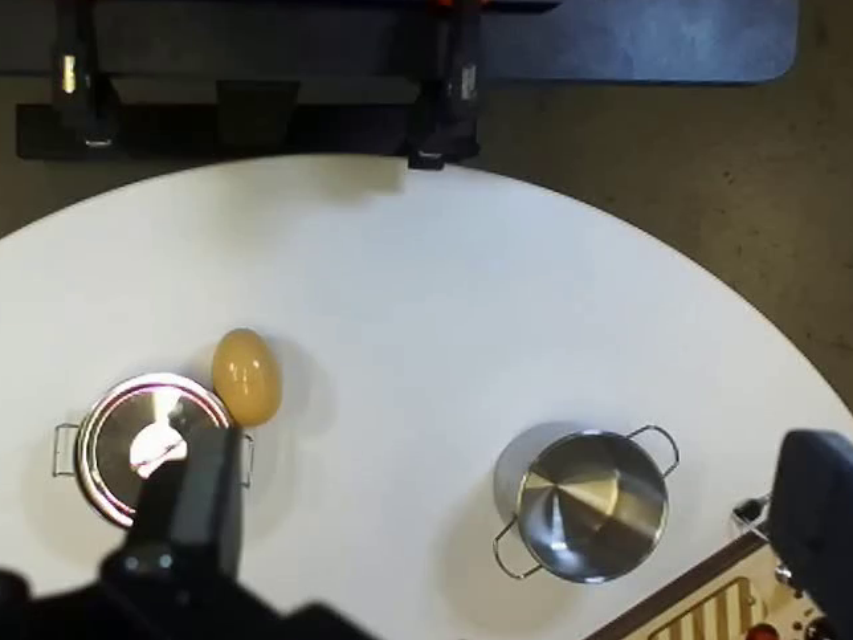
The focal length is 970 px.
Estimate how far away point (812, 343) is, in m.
1.611
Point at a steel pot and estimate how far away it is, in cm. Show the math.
Pixel: (582, 506)
Endpoints: (496, 500), (668, 505)
Span in the image = √((668 − 496)² + (505 − 500)²) = 172 px
True span ≈ 11.1 cm
Depth = focal length × true span ÷ span in the image = 970 × 11.1 ÷ 172 = 62.6 cm
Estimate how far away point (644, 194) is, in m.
1.575
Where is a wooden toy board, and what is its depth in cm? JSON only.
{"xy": [745, 622], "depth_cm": 65.7}
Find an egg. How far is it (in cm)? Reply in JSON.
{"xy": [248, 379], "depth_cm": 60.2}
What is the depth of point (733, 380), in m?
0.676
